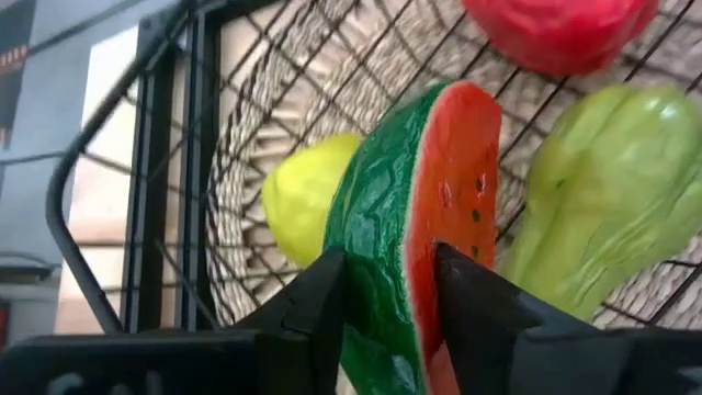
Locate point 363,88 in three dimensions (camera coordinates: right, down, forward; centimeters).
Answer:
(0.6, -8.0, 25.1)

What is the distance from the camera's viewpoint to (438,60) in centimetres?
23.4

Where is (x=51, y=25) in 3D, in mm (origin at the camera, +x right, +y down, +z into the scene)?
(-1924, -1111, 2231)

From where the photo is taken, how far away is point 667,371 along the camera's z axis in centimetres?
3.6

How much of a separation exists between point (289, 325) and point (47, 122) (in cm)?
265.0

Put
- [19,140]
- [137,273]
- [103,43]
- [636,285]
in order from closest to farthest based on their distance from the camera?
[636,285]
[137,273]
[103,43]
[19,140]

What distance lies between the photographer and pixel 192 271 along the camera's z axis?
0.854 feet

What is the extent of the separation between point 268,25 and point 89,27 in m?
2.461

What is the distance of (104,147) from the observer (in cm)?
34.3

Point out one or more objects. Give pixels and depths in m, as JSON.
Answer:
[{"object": "green pear", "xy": [598, 209], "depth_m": 0.143}, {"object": "yellow-green fruit", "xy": [302, 198], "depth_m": 0.162}, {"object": "watermelon slice", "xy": [422, 221], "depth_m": 0.094}]

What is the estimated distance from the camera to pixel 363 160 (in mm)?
109

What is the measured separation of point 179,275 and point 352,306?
0.216m

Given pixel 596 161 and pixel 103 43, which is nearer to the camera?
pixel 596 161

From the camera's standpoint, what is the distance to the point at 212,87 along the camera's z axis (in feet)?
0.990

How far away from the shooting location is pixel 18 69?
88.85 inches

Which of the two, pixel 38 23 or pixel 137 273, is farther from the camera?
pixel 38 23

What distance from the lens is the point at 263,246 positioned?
25.2 cm

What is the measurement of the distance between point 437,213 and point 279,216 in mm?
89
